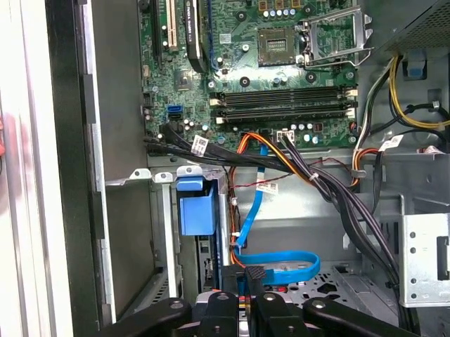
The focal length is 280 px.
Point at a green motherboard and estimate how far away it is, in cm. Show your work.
Position in the image: (242, 81)
Endpoints: (142, 74), (356, 74)
Apparent size = 356 - 142 = 214 px
Actual size ~ 24.6 cm
Distance from the camera = focal length * actual size / apparent size = 280 * 24.6 / 214 = 32.2 cm
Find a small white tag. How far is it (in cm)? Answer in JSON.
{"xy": [200, 143], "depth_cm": 25.6}
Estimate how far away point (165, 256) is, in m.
0.351
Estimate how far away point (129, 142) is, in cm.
27.6
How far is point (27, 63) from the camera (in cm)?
35.9
